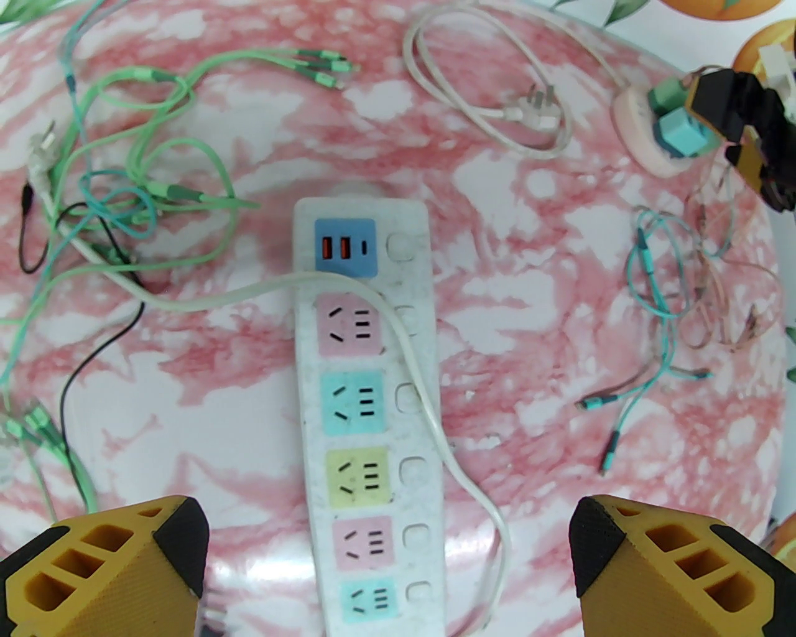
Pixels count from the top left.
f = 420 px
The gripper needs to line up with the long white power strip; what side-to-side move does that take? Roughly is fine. Right 2 mm
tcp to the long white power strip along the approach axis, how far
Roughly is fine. 100 mm
